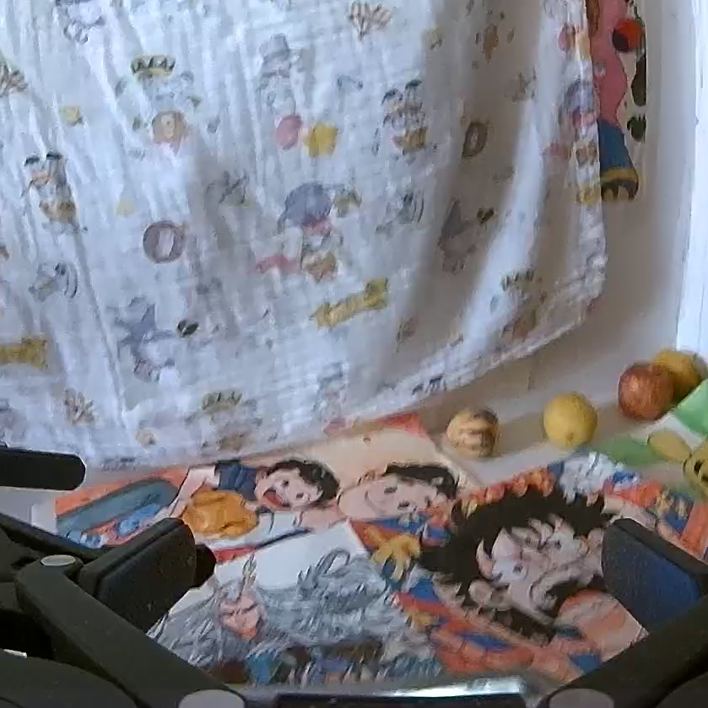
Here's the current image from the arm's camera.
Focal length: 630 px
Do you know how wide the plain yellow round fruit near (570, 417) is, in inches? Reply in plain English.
The span of the plain yellow round fruit near (570, 417) from edge to edge is 2.2 inches.
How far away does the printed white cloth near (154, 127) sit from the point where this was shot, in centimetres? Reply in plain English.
Measured from the camera, the printed white cloth near (154, 127) is 45.4 centimetres away.
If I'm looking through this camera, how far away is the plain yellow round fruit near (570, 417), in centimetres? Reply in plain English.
The plain yellow round fruit near (570, 417) appears at a camera distance of 62.4 centimetres.
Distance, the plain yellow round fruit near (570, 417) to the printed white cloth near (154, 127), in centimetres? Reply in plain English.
The distance from the plain yellow round fruit near (570, 417) to the printed white cloth near (154, 127) is 47.4 centimetres.
